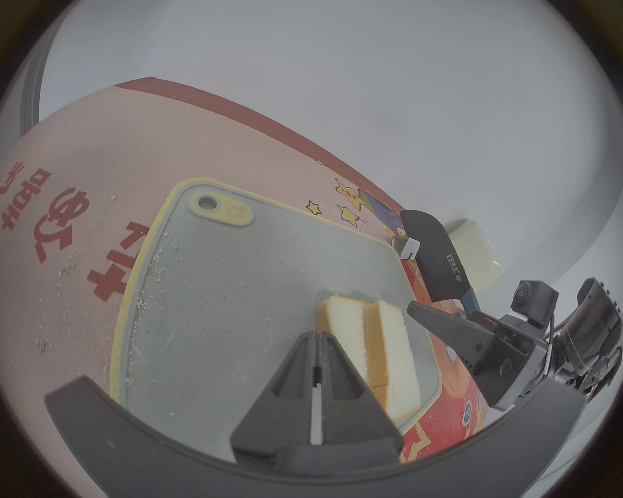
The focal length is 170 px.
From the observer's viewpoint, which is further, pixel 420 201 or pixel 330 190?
pixel 420 201

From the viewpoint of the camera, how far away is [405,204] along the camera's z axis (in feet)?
1.554

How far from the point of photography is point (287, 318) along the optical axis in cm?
9.1

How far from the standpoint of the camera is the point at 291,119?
299 mm

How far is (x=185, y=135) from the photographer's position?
12.9 centimetres

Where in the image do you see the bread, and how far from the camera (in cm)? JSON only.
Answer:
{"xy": [373, 354], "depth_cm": 8.1}

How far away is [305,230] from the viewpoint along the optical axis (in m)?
0.144

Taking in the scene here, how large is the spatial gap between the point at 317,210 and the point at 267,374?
153 millimetres

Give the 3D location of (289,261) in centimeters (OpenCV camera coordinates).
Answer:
(-1.6, 0.8, 11.5)

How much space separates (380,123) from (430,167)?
0.192 meters

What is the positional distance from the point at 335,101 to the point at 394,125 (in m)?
0.143

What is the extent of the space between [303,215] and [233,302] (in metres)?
0.100

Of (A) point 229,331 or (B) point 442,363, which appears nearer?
(A) point 229,331

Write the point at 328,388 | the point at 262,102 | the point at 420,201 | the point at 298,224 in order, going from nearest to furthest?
the point at 328,388
the point at 298,224
the point at 262,102
the point at 420,201

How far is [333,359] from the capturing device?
0.061 meters

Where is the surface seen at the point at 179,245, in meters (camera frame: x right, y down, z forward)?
(-0.072, -0.002, 0.077)

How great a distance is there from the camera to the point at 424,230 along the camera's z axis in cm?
24.2

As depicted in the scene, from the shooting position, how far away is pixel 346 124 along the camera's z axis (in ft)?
1.011
